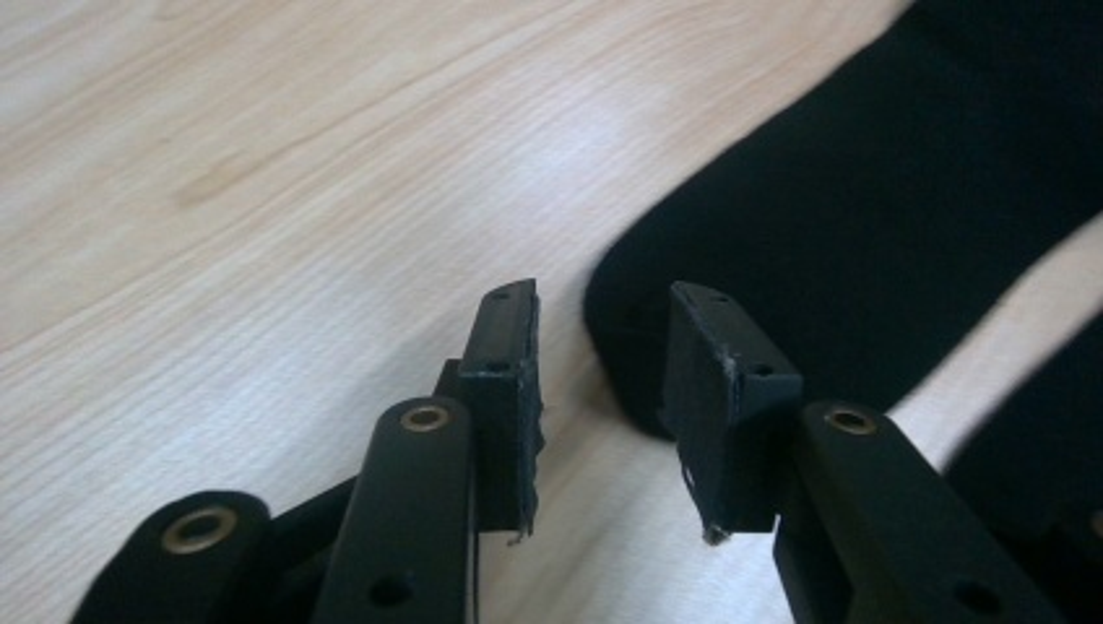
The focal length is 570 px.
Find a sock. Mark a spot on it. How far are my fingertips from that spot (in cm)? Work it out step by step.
Where the fingertips would meet: pixel (599, 350), depth: about 11.4 cm
Sock: pixel (875, 214), depth: about 15.9 cm
Forward = object depth - fingertip depth = 15.9 - 11.4 = 4.5 cm
Right of the fingertips: about 8.2 cm
Down from the fingertips: about -3.5 cm
Total distance = sqrt(forward^2 + right^2 + down^2) = sqrt(4.5^2 + 8.2^2 + (-3.5)^2) = 10.0 cm
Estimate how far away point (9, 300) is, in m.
0.133
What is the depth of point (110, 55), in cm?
15.8
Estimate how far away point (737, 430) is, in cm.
7.5
